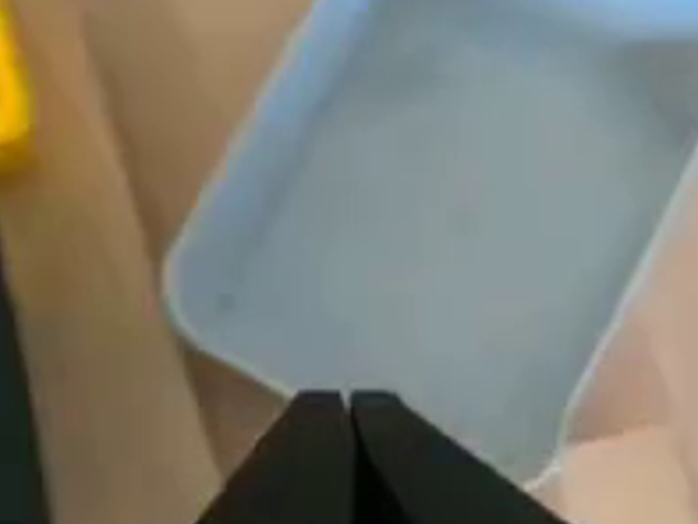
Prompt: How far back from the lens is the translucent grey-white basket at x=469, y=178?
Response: ~45.1 cm

